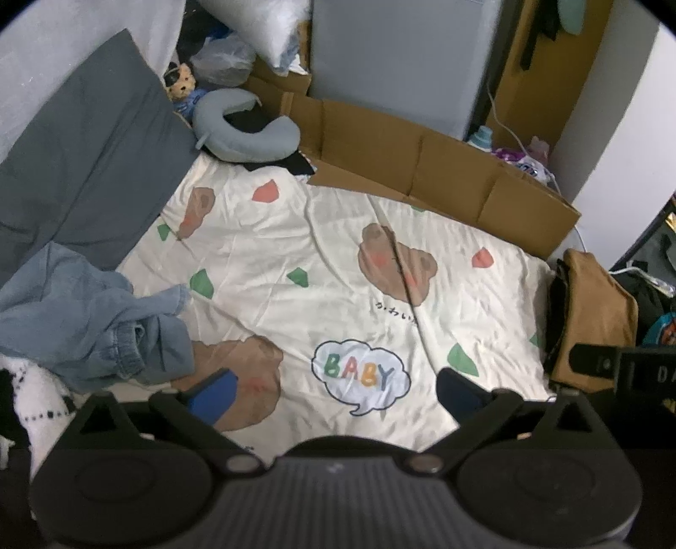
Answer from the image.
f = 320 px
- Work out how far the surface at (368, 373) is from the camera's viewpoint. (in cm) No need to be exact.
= 56
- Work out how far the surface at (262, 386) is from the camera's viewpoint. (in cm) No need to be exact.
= 53
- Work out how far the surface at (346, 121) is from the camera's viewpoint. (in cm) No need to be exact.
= 76
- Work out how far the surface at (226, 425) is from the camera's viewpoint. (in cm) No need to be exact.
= 49
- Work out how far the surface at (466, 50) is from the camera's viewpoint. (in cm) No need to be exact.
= 50
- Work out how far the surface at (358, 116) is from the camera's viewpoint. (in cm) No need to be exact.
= 73
